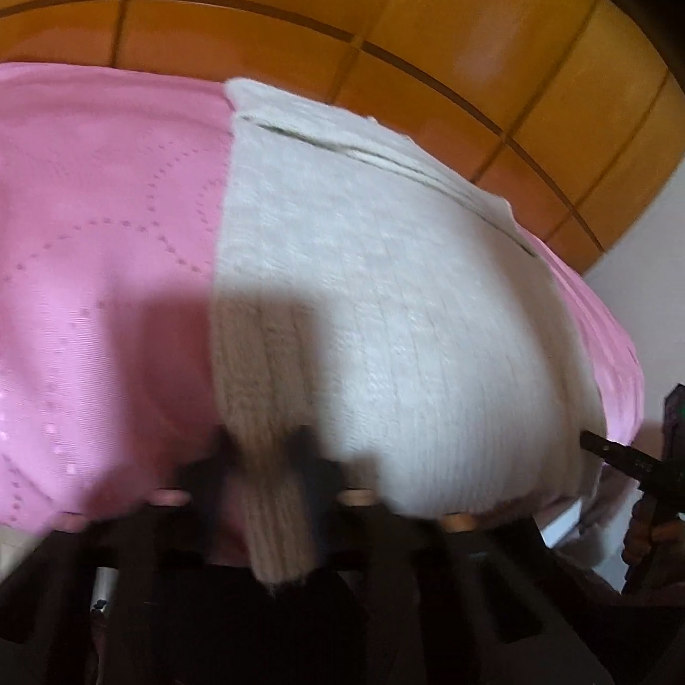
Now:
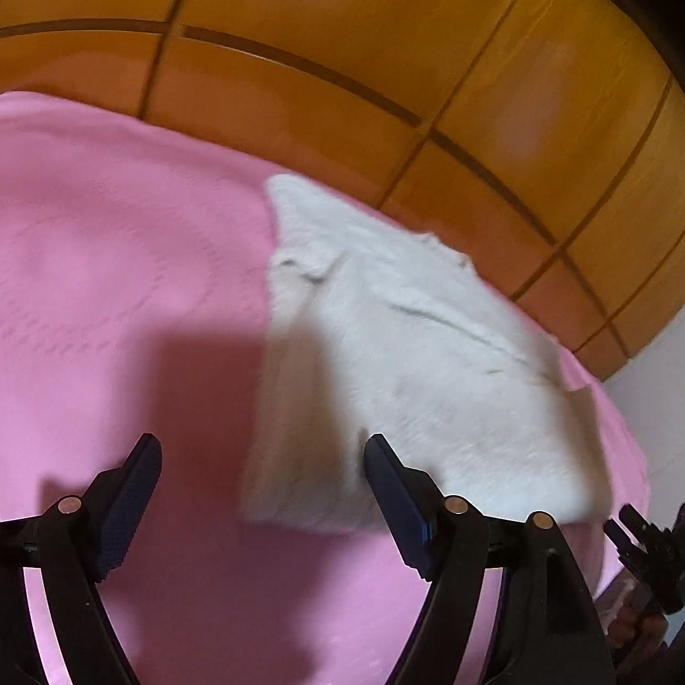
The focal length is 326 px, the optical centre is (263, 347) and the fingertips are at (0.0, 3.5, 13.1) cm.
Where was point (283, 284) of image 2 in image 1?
[241, 128]
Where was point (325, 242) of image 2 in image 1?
[272, 109]
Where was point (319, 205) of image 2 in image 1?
[267, 94]
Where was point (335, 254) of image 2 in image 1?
[279, 114]
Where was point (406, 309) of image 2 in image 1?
[341, 145]
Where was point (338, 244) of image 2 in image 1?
[281, 110]
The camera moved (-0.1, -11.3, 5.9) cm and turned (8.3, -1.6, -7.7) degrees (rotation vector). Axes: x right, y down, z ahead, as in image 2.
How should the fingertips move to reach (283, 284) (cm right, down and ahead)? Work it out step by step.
Match in image 1: (241, 128)
Lens distortion: too large to triangulate
Depth ≈ 19.7 cm
Right of the camera = (x − centre x) × depth ÷ focal length = (283 − 263) × 19.7 ÷ 326 = 1.2 cm
Down from the camera = (y − centre y) × depth ÷ focal length = (284 − 347) × 19.7 ÷ 326 = -3.8 cm
Offset = (right, down, depth) − fingertips = (1.2, -3.8, 19.7) − (0.0, 3.5, 13.1) = (1.2, -7.3, 6.6) cm
Is that point where the fingertips would close? no
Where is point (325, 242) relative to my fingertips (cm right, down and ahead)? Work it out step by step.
Match in image 1: (272, 109)
Lens distortion: too large to triangulate
Depth ≈ 22.6 cm
Right of the camera ≈ 4.5 cm
Down from the camera ≈ -7.7 cm
Offset = (right, down, depth) − fingertips = (4.5, -7.7, 22.6) − (0.0, 3.5, 13.1) = (4.5, -11.2, 9.5) cm
Is that point where the fingertips would close? no
